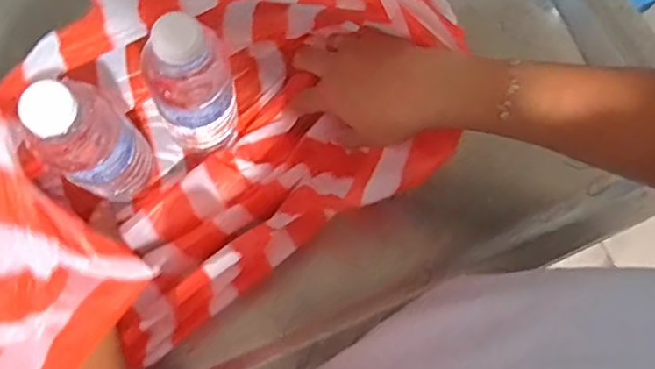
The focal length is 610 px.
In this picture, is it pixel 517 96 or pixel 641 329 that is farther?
pixel 517 96

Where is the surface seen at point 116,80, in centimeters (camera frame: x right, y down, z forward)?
(-17.6, -8.6, 48.5)

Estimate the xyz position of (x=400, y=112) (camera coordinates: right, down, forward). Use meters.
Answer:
(0.049, -0.051, 0.424)

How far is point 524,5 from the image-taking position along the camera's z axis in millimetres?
599

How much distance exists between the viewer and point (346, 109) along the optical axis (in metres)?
0.453

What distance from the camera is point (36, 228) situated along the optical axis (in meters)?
0.334

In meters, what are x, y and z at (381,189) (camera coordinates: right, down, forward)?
(0.038, 0.003, 0.457)

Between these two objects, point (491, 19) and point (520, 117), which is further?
point (491, 19)

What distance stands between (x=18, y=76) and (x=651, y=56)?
1.776 feet

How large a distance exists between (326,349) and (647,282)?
263 millimetres

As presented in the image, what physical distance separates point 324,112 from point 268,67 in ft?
0.314

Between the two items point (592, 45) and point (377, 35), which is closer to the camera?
point (377, 35)

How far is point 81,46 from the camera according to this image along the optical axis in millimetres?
362

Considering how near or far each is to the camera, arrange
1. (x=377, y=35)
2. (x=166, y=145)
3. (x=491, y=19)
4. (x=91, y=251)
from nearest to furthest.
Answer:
(x=91, y=251) → (x=377, y=35) → (x=166, y=145) → (x=491, y=19)

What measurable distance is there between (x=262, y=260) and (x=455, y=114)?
0.616ft

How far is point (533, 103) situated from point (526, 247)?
0.701 feet

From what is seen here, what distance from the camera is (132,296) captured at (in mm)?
408

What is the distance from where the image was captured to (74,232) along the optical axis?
36.5 centimetres

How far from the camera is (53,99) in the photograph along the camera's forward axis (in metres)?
0.336

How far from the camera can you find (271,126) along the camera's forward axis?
0.531 m

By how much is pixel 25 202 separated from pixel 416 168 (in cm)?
26.5

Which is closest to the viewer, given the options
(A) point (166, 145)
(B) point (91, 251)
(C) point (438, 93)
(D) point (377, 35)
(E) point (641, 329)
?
(E) point (641, 329)

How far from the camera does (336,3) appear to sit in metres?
0.427
